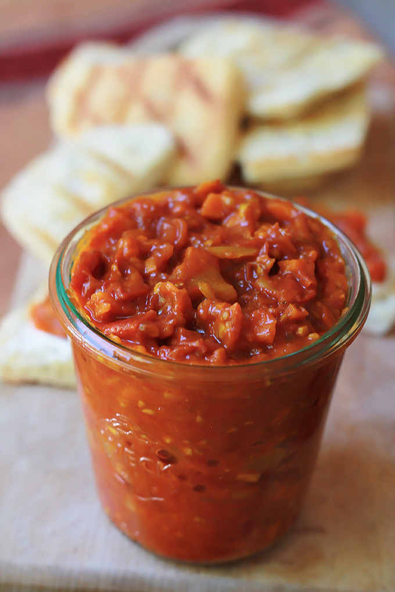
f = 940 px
Q: how far between the red tomato chutney at (x=204, y=362) and the jar rim at (x=146, y=360)
Report lengths in mm. Roughly is fine. Don't use digits.
A: fifteen millimetres
Q: Give me a length estimate for the jar rim. Report lengths in mm. Roughly is fine. Don't use digits.
A: eighty-eight millimetres
Q: the crusty bread at (x=284, y=63) or the clear glass jar at (x=204, y=430) nearer to camera
A: the clear glass jar
Q: Does a 59 millimetres opening suffice to grasp the clear glass jar at (x=204, y=430) across its width? Reply YES or NO.
A: NO
Q: what depth is the red tomato chutney at (x=204, y=362) at
Report lengths in mm. Roughly is fine. Don't use digits.
A: two hundred forty-nine millimetres
Q: Looking at the picture, what's the actual width of the red tomato chutney at (x=204, y=362), in mm? Roughly is fine. Don't use digits.
A: seventy-five millimetres
